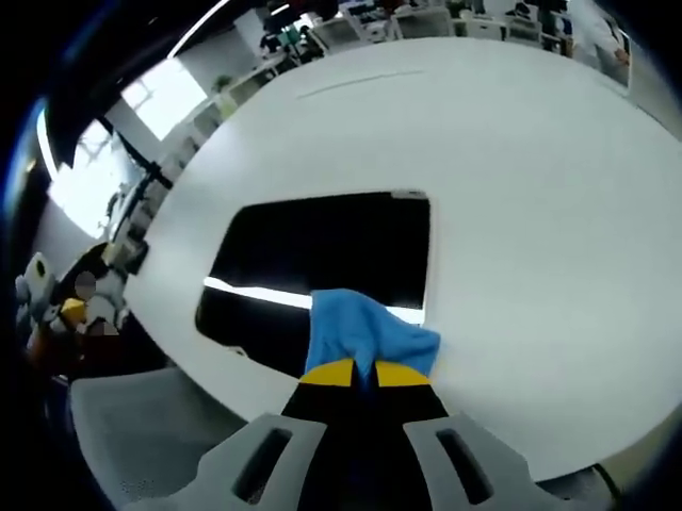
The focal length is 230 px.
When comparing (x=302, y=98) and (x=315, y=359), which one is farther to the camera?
(x=302, y=98)

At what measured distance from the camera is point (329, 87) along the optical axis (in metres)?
0.406

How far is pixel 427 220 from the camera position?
15.8 centimetres

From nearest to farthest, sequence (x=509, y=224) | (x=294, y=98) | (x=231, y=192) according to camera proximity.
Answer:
(x=509, y=224)
(x=231, y=192)
(x=294, y=98)

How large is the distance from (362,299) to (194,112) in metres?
5.369

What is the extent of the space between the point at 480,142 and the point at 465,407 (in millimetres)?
239

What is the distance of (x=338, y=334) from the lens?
11.8 cm

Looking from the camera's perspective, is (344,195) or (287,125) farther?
(287,125)

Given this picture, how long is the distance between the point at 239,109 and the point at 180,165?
165.81 inches

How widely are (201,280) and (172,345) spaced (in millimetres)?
101

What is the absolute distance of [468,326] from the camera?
0.401 ft

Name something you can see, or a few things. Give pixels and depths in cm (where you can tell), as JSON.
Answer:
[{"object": "blue cleaning cloth", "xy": [362, 330], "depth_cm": 11.4}, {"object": "dark rectangular mirror", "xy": [320, 261]}, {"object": "grey chair seat", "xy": [149, 426]}, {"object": "white table", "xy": [512, 181], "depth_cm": 15.4}]

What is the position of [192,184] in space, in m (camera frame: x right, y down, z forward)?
(-0.390, -0.185, 0.427)

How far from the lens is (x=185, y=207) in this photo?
1.223 ft

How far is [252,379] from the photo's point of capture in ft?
0.500

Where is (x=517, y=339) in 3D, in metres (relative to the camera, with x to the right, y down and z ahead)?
(0.103, 0.049, 0.106)

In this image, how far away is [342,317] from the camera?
0.123m

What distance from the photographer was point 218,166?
0.396 m
